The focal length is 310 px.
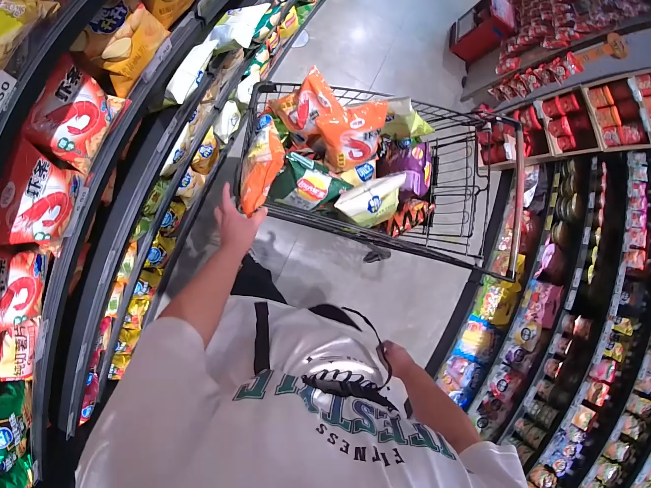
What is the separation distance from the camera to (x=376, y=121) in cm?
61.5

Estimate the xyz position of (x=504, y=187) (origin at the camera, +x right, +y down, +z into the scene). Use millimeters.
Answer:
(1185, -396, 1739)

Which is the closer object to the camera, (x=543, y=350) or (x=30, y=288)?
(x=30, y=288)

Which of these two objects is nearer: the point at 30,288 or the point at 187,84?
the point at 30,288

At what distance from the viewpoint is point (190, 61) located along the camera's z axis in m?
0.520

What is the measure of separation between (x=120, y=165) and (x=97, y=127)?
31.9cm

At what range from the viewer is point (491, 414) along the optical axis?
3.808 ft

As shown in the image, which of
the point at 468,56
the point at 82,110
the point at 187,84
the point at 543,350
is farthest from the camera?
the point at 468,56

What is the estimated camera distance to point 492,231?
167.1cm

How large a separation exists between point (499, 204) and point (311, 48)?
4.775 ft

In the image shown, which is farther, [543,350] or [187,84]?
[543,350]

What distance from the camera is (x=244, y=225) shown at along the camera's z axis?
585mm

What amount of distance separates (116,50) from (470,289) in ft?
5.878

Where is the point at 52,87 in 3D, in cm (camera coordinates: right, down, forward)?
(-34.4, -22.7, 24.0)

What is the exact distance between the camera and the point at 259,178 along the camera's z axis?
0.605 m

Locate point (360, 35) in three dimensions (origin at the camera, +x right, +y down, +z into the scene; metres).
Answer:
(0.254, -1.267, 1.535)

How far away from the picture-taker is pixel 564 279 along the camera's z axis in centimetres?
112.6

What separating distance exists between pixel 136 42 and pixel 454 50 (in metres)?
2.134

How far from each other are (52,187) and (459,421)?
69.7cm

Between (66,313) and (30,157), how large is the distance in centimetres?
57.5

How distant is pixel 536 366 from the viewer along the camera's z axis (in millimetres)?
1075

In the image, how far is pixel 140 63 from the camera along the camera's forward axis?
36.5 centimetres

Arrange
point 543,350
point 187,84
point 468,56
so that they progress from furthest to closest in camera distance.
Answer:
point 468,56 → point 543,350 → point 187,84
